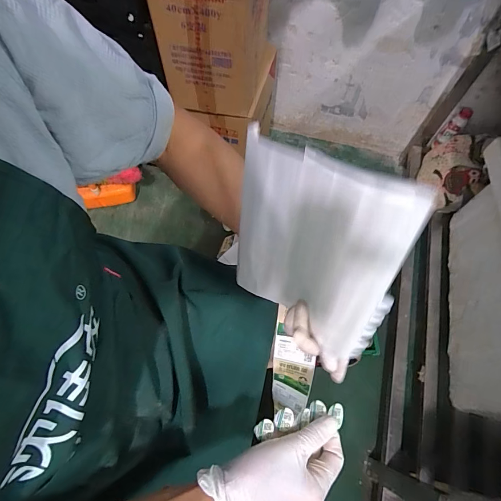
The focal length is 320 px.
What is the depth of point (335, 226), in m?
0.299
